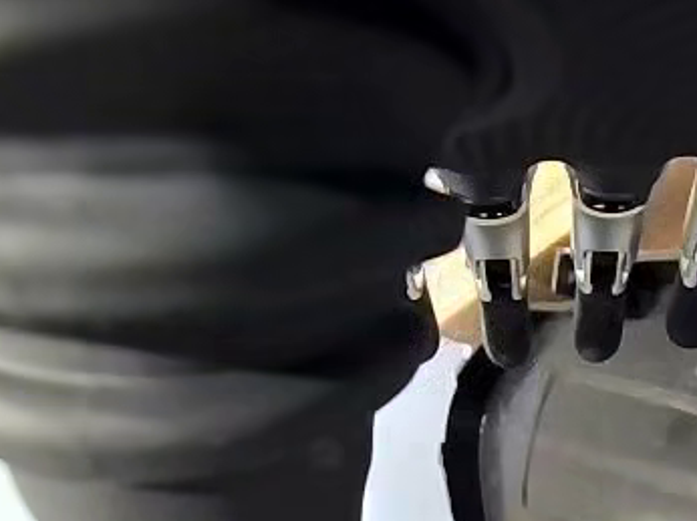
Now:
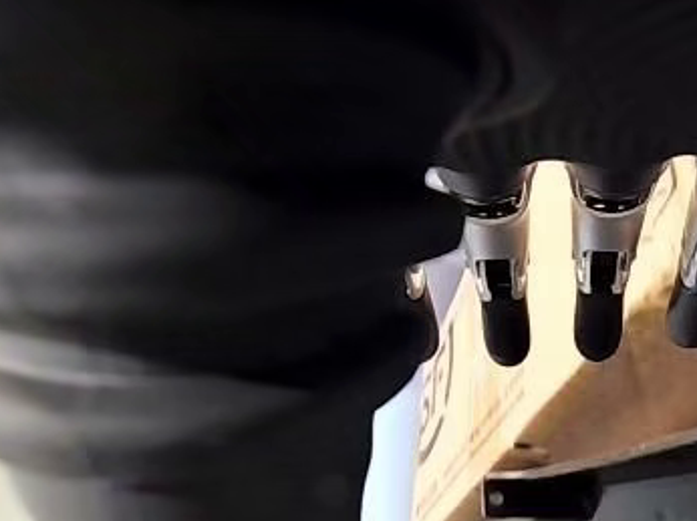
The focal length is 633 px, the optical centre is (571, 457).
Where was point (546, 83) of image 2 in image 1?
on the gripper
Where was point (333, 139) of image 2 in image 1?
on the gripper
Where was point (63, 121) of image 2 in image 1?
on the gripper
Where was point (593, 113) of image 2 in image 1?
on the gripper
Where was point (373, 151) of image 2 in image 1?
on the gripper
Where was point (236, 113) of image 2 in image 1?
on the gripper
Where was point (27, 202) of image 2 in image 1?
on the gripper
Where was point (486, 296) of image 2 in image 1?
on the gripper
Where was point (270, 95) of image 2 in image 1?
on the gripper
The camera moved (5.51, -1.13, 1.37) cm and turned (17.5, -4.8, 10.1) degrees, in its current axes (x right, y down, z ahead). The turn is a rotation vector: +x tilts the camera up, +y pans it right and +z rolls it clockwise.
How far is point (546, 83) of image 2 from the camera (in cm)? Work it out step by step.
In image 1: it moves with the camera, so can't triangulate
Depth ≈ 6.8 cm
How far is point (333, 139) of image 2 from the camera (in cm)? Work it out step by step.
In image 1: it moves with the camera, so can't triangulate
Depth ≈ 4.9 cm
